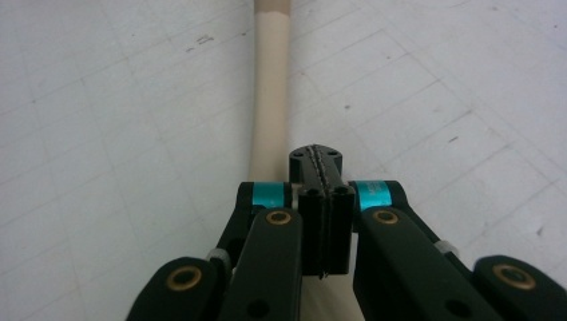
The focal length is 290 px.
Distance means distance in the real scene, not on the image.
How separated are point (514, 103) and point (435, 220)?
0.07 m

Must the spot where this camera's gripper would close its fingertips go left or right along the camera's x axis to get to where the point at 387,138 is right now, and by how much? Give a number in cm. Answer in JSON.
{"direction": "right", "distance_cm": 3.4}

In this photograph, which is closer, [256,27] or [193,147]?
[193,147]

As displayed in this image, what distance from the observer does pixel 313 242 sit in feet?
0.24

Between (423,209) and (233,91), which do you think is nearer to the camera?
(423,209)

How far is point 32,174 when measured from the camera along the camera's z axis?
0.408 feet

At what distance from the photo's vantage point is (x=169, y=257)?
0.11m

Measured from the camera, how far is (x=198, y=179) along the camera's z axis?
11.8 cm

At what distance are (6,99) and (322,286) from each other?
0.571 feet

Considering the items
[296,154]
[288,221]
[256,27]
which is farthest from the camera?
[256,27]

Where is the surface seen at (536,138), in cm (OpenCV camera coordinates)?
(10.2, -0.9, 11.6)

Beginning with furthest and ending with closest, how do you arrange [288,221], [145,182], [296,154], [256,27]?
[256,27] > [145,182] > [296,154] > [288,221]

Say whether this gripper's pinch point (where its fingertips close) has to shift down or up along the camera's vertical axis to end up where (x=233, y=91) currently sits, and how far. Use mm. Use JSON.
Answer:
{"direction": "up", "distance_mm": 39}

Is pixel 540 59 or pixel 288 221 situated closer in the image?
pixel 288 221

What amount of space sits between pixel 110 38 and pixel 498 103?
0.640 feet

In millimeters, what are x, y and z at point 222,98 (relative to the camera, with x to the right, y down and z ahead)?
(-28, -29, 135)

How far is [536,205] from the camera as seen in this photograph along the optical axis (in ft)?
0.34

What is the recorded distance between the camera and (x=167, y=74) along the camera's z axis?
0.472 ft

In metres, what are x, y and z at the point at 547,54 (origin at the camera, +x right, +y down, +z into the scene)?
(0.122, -0.049, 0.134)

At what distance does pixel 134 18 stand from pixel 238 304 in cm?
17.5

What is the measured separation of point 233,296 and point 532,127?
0.445 ft

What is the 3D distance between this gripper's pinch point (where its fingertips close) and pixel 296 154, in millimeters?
24

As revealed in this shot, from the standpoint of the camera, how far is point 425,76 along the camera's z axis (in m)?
0.13

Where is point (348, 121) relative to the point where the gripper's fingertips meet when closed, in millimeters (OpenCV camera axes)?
(19, -23, 13)

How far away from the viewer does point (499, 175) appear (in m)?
0.11

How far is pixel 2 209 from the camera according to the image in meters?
0.12

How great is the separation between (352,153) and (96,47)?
0.479 feet
